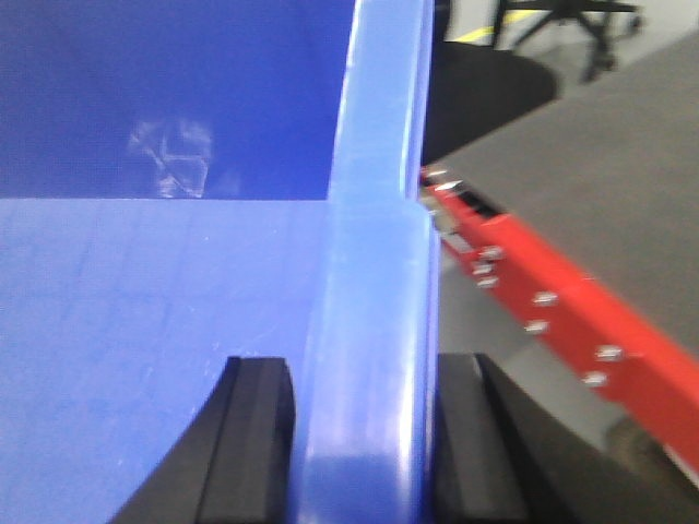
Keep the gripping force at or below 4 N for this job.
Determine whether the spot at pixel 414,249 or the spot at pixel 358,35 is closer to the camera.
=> the spot at pixel 414,249
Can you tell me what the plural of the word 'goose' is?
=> The plural of 'goose' is 'geese'.
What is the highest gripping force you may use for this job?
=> The highest gripping force I may use is 4 N.
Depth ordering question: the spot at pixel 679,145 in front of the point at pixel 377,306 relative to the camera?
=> nope
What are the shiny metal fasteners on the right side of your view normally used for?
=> They are normally used to hold parts firmly together.
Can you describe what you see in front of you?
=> A glossy blue object with flat faces and a rounded edge fills much of my view, with dark gripper fingers at the bottom. Behind it on the right, a red bar with shiny bolt-like fasteners runs beside a grey surface. The background is blurry, with dark shapes near the top.
